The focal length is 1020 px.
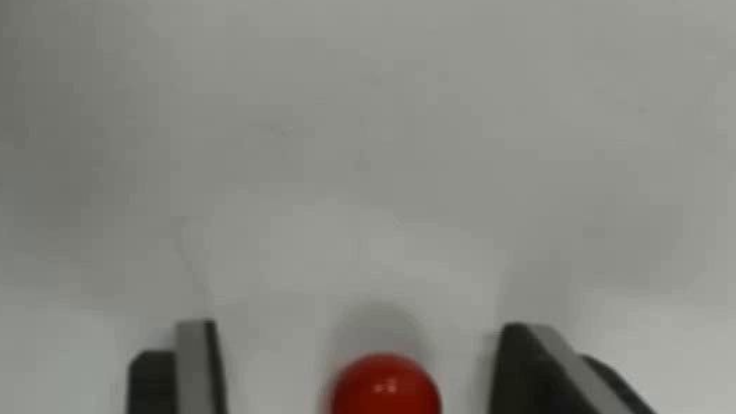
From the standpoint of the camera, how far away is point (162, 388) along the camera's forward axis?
0.485 ft

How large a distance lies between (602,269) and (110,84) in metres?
0.086

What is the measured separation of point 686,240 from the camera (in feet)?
0.589

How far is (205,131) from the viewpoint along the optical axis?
165 mm

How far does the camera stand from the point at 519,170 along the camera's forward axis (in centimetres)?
17.4

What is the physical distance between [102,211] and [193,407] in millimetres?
44

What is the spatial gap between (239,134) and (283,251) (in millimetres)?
20

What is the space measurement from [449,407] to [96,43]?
3.28 inches

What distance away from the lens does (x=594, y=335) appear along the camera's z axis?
0.583 feet

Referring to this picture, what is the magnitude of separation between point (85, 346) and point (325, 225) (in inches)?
1.74

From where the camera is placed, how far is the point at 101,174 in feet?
0.531

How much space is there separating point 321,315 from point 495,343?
2.9 centimetres

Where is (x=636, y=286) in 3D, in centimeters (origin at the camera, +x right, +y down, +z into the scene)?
(4.3, 1.3, 17.9)

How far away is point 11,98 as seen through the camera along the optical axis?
15.9 centimetres

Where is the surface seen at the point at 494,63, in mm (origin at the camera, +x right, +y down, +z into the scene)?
(19, -23, 172)

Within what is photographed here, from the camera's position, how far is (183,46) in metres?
0.163

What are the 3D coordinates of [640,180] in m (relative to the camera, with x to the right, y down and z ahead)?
(0.043, -0.004, 0.178)

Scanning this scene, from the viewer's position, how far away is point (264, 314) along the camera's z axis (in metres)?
0.168
